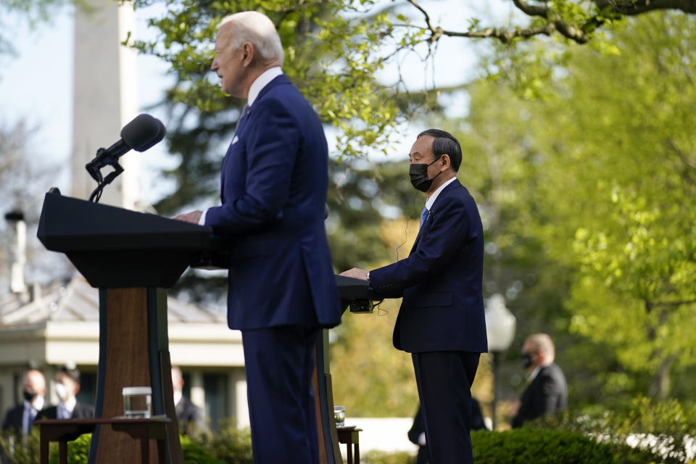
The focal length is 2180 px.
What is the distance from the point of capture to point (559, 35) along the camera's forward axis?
2062 centimetres

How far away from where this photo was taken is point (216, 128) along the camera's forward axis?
62781 millimetres

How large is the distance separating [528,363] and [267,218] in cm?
1568

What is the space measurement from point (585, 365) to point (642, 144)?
31.0 metres

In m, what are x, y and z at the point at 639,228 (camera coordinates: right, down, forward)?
(3.07, -0.03, 22.94)

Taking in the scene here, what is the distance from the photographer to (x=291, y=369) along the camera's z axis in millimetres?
8133

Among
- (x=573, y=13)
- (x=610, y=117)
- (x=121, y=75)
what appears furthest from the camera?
(x=121, y=75)

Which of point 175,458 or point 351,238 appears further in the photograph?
point 351,238

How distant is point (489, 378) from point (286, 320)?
60.1 metres

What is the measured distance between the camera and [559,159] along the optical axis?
162 feet

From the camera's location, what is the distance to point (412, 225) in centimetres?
6644

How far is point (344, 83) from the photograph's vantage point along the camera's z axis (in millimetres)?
18406

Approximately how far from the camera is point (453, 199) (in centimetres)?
1064

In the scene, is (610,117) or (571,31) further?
(610,117)

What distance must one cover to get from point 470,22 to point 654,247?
528cm

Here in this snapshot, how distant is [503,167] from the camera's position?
72.2 m

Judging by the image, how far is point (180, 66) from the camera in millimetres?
18906

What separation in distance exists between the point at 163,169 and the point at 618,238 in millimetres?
27548

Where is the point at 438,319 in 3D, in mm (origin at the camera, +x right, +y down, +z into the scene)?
(439, 422, 10508)

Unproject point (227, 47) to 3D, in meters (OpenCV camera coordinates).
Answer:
(-0.47, -0.71, 8.41)

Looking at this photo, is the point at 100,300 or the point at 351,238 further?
the point at 351,238

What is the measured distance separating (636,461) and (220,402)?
18.5 meters

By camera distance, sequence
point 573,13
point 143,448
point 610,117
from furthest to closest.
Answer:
point 610,117, point 573,13, point 143,448
